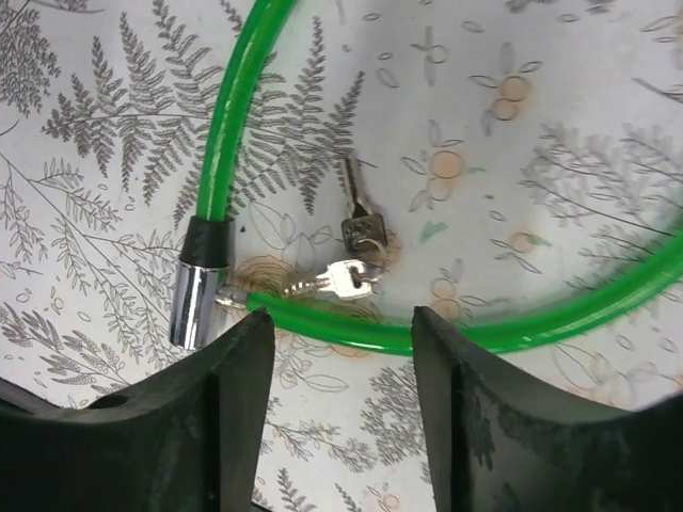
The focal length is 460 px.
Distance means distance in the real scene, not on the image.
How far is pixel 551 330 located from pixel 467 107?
0.092m

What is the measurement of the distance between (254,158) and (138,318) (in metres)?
0.104

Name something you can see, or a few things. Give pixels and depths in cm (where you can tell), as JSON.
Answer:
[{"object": "keys", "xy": [363, 230], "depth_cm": 19.5}, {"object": "table", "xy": [47, 128], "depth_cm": 22.3}, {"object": "green cable lock", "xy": [571, 308]}]

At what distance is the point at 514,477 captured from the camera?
0.201 feet

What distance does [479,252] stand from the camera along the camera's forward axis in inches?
7.36

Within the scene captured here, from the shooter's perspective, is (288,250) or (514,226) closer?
(514,226)

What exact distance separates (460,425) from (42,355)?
9.99 inches

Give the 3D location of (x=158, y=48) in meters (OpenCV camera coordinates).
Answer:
(-0.080, -0.090, 0.201)

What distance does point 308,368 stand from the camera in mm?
217

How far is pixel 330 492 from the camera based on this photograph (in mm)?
229

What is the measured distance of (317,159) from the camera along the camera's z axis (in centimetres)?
19.5

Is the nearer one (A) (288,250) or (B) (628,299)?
(B) (628,299)

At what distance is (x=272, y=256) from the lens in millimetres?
209

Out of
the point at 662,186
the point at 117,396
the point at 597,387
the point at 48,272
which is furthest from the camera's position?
the point at 48,272

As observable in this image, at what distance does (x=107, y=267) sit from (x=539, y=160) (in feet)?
0.674

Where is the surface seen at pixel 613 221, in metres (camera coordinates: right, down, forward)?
(0.102, -0.013, 0.172)

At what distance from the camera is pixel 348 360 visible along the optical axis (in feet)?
0.692

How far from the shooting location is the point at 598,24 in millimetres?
160
